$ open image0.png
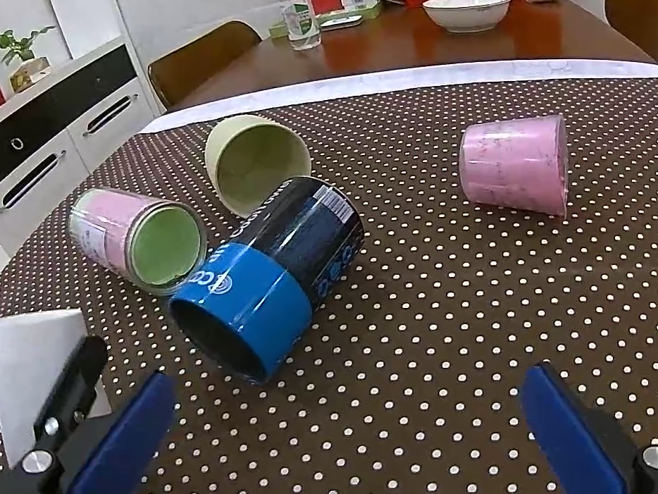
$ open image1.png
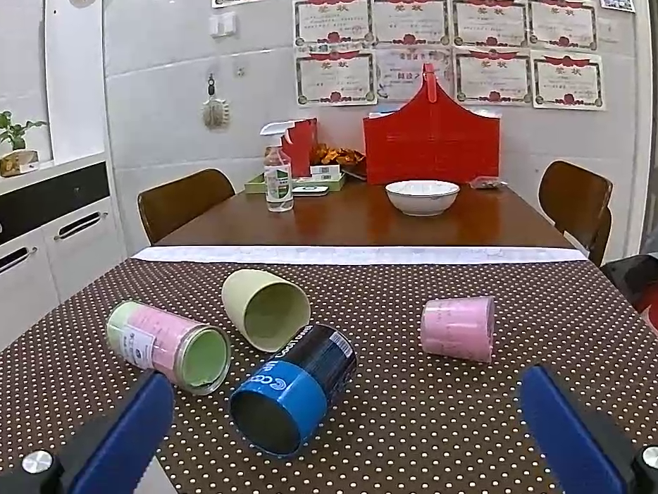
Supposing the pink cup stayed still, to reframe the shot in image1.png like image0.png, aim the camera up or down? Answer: down
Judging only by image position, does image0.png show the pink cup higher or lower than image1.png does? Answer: higher
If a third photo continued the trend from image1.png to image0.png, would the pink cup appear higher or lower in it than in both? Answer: higher
